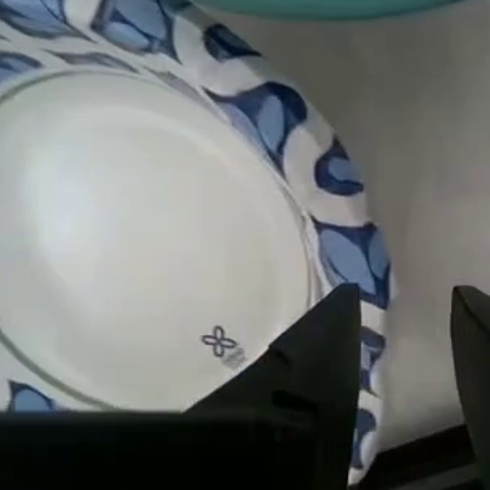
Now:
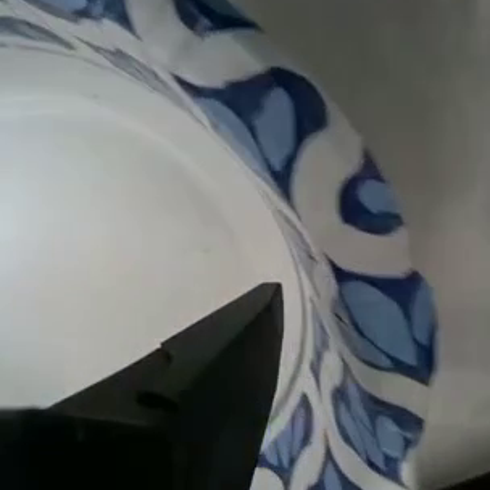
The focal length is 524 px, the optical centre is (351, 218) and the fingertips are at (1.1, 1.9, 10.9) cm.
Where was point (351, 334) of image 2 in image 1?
[331, 273]
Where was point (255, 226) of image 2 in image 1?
[267, 204]
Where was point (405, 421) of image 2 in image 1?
[369, 338]
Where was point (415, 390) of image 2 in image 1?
[375, 314]
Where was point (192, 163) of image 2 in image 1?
[220, 155]
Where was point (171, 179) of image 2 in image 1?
[204, 168]
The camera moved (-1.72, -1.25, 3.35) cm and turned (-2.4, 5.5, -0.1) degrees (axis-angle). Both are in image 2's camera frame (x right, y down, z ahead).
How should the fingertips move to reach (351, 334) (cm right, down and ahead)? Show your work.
Match in image 1: (331, 273)
Lens distortion: small
With the camera's turn undone = (331, 273) rotated by (2.4, -5.5, 0.1) degrees = (280, 251)
Shift in y = 251 - 334 = -83 px
Pixels from centre = 251 - 218 = 33 px
Depth = (focal length * move down - pixels from centre * move ahead) / shift = (524 * (-1.25) - 33 * 3.35) / (-83) = (-655 - 110.55) / (-83) = -765.55 / (-83) = 9.2 cm
Right of the camera = (x - centre x) * depth / focal length = (351 - 351) * 9.2 / 524 = 0.0 cm
Down from the camera = (y - centre y) * depth / focal length = (334 - 218) * 9.2 / 524 = 2.0 cm
From the fingertips = (right, down, depth) - fingertips = (0.0, 2.0, 9.2) - (1.1, 1.9, 10.9) = (-1.1, 0.1, -1.7) cm
Between the fingers? yes
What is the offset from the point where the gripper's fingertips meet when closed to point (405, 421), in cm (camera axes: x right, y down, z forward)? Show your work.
Match in image 1: (369, 338)
Lens distortion: small
With the camera's turn undone = (369, 338) rotated by (2.4, -5.5, 0.1) degrees = (319, 315)
Shift in y = 315 - 421 = -106 px
Pixels from centre = 315 - 218 = 97 px
Depth = (focal length * move down - pixels from centre * move ahead) / shift = (524 * (-1.25) - 97 * 3.35) / (-106) = (-655 - 324.95) / (-106) = -979.95 / (-106) = 9.2 cm
Right of the camera = (x - centre x) * depth / focal length = (405 - 351) * 9.2 / 524 = 0.9 cm
Down from the camera = (y - centre y) * depth / focal length = (421 - 218) * 9.2 / 524 = 3.6 cm
From the fingertips = (right, down, depth) - fingertips = (0.9, 3.6, 9.2) - (1.1, 1.9, 10.9) = (-0.2, 1.7, -1.7) cm
Between the fingers? maybe
